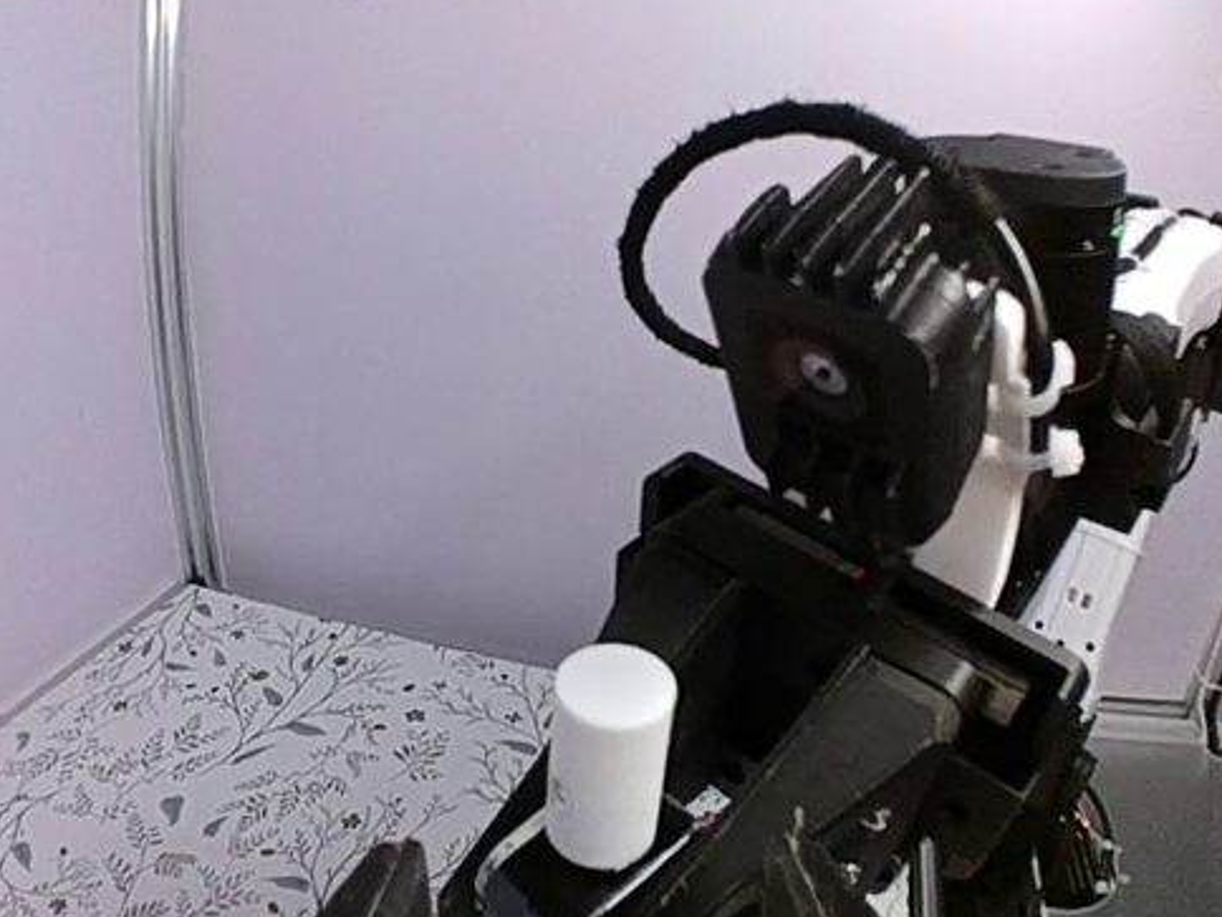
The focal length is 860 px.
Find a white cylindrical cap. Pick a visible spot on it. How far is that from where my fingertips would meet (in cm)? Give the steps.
Where the fingertips would meet: at (596, 881), depth ≈ 9.4 cm
White cylindrical cap: at (614, 685), depth ≈ 10.5 cm
Ahead = object depth − fingertip depth = 10.5 − 9.4 = 1.1 cm
Right of the fingertips ≈ 0.2 cm
Down from the fingertips ≈ -2.2 cm
Distance = √(ahead² + right² + down²) = √(1.1² + 0.2² + (-2.2)²) = 2.5 cm
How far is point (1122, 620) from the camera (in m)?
0.65
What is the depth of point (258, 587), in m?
0.87
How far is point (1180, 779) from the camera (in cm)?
56.5
